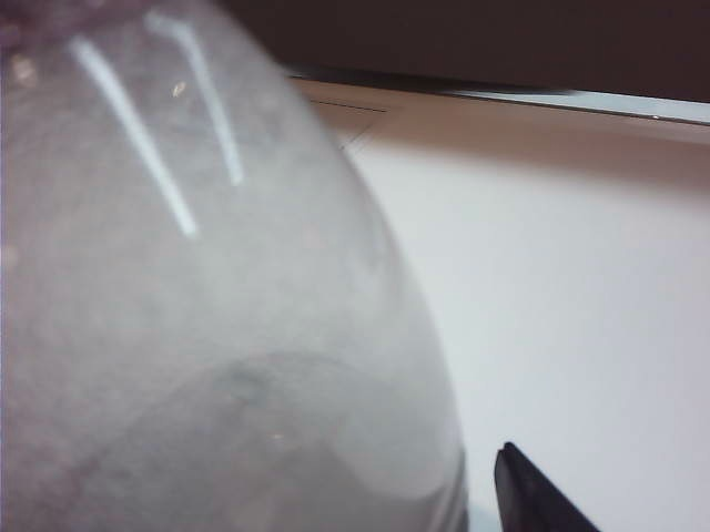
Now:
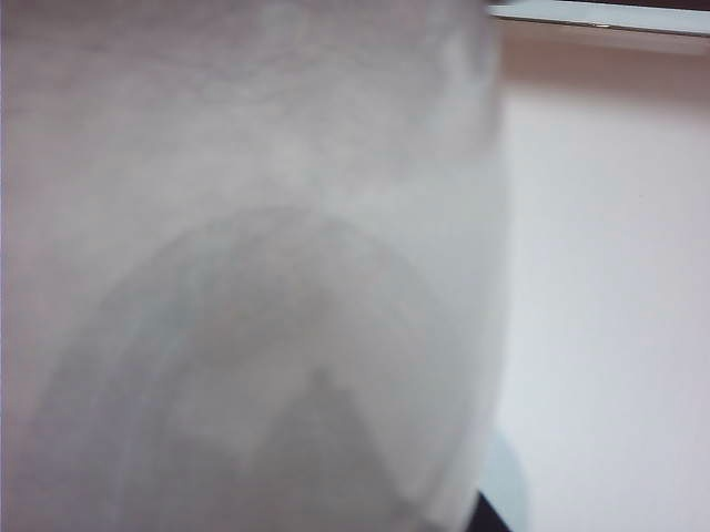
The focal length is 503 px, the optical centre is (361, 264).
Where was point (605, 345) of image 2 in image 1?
[681, 450]
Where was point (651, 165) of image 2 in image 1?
out of view
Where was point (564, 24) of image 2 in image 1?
[633, 117]
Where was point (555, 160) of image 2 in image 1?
[626, 253]
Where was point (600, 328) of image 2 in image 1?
[676, 432]
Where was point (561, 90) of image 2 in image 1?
[632, 182]
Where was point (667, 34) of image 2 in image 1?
out of view
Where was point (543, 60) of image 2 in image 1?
[612, 152]
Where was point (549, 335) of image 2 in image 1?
[623, 435]
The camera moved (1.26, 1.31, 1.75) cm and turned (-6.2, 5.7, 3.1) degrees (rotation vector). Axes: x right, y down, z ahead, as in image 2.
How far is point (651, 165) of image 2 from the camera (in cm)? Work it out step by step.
In image 1: out of view, so can't triangulate
Depth ≈ 27.3 cm
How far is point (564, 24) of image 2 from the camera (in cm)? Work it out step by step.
In image 1: (633, 117)
Lens distortion: small
With the camera's turn undone = (633, 117) rotated by (6.2, -5.7, -3.1) degrees = (571, 51)
Parallax in y = 51 − 24 = 27 px
Pixels from centre = 51 − 264 = -213 px
Depth = (focal length × move down − pixels from centre × move ahead) / parallax = (503 × 1.31 − (-213) × 1.75) / 27 = (658.93 − (-372.75)) / 27 = 1031.68 / 27 = 38.2 cm
